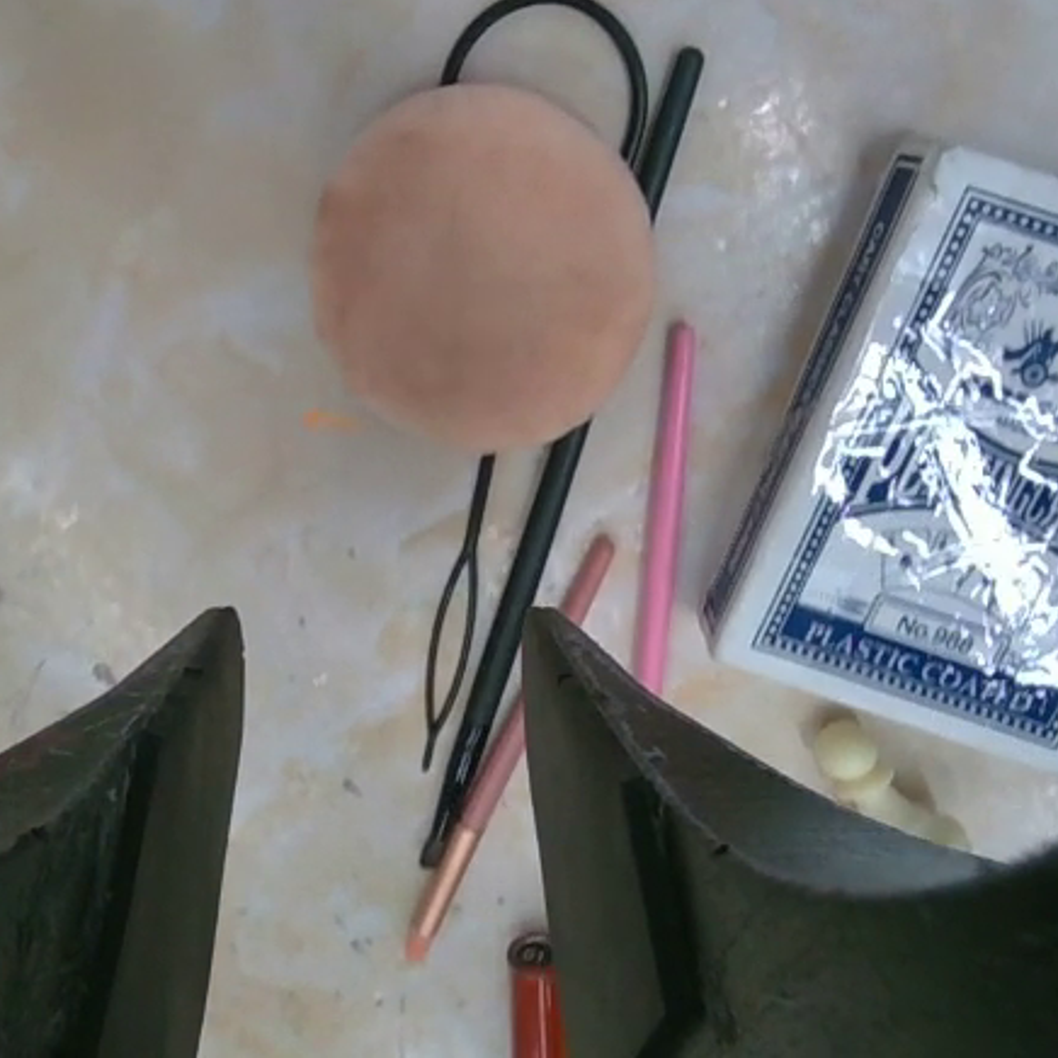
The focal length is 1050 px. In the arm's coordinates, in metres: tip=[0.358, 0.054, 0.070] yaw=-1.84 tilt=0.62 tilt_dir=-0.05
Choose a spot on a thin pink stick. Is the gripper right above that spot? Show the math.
Thin pink stick: pixel (670, 433)
Going straight down, the gripper lands at: (429, 518)
Offset right in the picture ≈ 0.042 m
Offset up in the picture ≈ 0.019 m
Picture right, in the arm's axes = (cos(yaw), sin(yaw)) = (cos(-1.84), sin(-1.84)) = (-0.266, -0.964)
Picture up, in the arm's axes = (-sin(yaw), cos(yaw)) = (0.964, -0.266)
Move = offset right * picture right + offset up * picture up = 0.042 * (-0.266, -0.964) + 0.019 * (0.964, -0.266) = (0.007, -0.046) m
Goal = tip + move = (0.358, 0.054) + (0.007, -0.046) = (0.365, 0.008) m
Distance to move = sqrt(0.007^2 + (-0.046)^2) = 0.047 m
Lined up (within 0.02 m)? 0.047 >= 0.02, so no
